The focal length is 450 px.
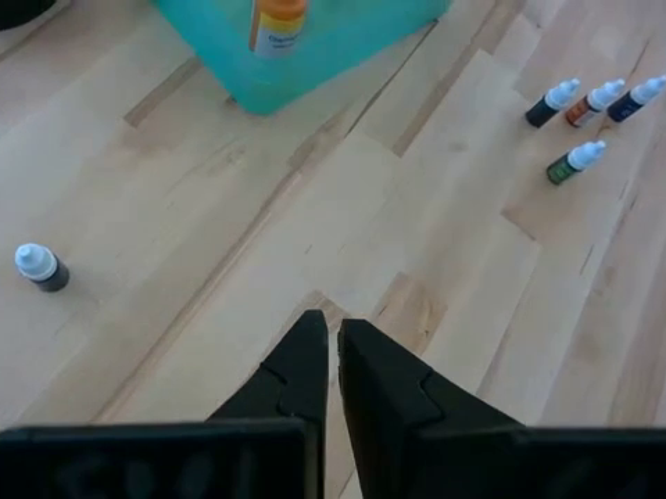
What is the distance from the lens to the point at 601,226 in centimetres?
38.5

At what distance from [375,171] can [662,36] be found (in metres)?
0.387

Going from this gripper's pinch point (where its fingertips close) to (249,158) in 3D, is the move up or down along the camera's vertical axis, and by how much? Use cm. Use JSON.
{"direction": "up", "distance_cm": 8.5}

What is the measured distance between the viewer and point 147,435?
3.4cm

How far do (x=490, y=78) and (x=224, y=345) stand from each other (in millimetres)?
326

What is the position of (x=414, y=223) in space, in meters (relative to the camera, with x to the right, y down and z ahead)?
(0.059, -0.019, 0.336)

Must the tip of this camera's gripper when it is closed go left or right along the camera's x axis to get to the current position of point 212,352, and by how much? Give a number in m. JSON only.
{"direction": "left", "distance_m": 0.074}

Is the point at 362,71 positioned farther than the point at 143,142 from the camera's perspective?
Yes

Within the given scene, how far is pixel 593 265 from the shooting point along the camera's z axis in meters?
0.368

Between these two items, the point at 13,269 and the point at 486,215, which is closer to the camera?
the point at 13,269

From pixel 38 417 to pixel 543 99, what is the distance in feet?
1.404

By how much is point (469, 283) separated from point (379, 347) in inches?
10.26

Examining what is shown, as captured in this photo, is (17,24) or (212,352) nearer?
(212,352)

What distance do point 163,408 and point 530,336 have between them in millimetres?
253

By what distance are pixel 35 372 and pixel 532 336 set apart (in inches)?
12.65

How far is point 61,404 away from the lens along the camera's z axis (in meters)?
0.234

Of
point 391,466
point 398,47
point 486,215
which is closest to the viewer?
point 391,466

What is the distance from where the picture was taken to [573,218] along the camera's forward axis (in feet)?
1.246

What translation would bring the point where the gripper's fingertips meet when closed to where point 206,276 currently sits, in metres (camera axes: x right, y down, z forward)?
(-0.082, -0.003, 0.170)

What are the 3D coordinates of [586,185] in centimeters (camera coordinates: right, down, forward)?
(21.3, -5.4, 39.7)

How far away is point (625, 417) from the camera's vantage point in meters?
0.329

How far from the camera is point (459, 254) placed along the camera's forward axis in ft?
1.108

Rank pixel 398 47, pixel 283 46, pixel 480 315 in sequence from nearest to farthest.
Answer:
pixel 283 46 < pixel 480 315 < pixel 398 47

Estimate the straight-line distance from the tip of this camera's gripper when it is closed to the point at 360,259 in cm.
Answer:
20.5

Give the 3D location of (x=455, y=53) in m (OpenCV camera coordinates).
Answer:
(0.108, -0.175, 0.409)

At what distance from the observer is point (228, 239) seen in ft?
0.961

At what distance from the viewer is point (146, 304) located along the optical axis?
26.4 centimetres
